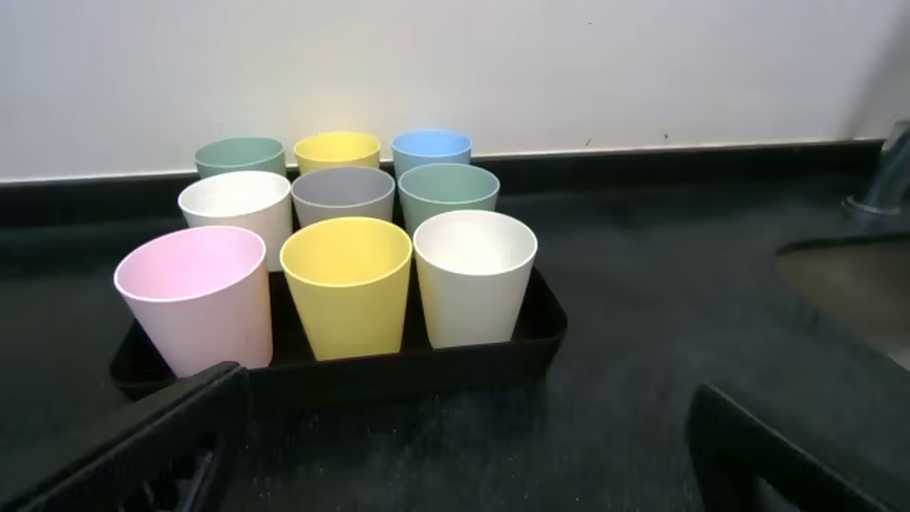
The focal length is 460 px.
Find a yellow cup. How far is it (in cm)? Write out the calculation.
Pixel: (346, 255)
Edges: (342, 217), (357, 356)
Apparent size = √((357 − 342)² + (356 − 217)²) = 140 px
Real size ≈ 8.6 cm
Depth = focal length × real size / apparent size = 460 × 8.6 / 140 = 28.3 cm
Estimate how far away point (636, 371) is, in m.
0.308
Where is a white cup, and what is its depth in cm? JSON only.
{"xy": [475, 246], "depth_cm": 31.6}
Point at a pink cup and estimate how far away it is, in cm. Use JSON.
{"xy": [191, 279], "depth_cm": 28.4}
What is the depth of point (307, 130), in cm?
46.8
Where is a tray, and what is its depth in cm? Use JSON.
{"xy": [302, 383], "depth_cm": 26.3}
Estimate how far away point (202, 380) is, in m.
0.093
